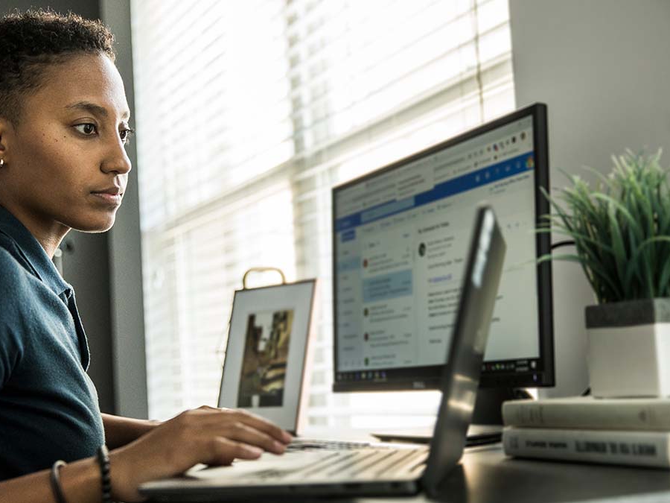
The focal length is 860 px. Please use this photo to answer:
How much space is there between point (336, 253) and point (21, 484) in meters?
0.82

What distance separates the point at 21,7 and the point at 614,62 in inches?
110

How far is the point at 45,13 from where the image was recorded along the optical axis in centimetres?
152

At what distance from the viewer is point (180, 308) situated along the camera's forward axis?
3.07m

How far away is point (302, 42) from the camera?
7.63 ft

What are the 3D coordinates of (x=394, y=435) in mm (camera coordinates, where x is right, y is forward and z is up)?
(89, 1285, -274)

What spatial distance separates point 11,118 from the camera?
4.23ft

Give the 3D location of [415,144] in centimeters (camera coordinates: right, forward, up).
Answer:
(18, 189, 23)

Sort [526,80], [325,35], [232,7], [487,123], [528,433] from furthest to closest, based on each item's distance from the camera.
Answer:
[232,7]
[325,35]
[526,80]
[487,123]
[528,433]

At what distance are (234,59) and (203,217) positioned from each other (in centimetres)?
55

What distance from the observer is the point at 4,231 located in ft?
3.91

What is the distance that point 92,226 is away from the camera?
4.37 feet

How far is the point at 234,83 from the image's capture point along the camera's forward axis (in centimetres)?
270

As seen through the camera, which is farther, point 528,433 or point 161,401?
point 161,401

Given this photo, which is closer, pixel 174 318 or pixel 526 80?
pixel 526 80

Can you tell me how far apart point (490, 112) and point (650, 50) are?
45 cm

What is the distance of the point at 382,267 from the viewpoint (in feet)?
4.66

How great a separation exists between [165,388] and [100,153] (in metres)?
1.99

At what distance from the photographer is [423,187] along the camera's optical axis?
133 cm

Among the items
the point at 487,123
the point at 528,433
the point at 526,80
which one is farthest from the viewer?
the point at 526,80

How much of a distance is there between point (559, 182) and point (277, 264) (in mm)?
1206

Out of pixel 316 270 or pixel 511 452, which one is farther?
pixel 316 270

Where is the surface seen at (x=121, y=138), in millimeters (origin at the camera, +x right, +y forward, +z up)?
(-350, 1396, 184)
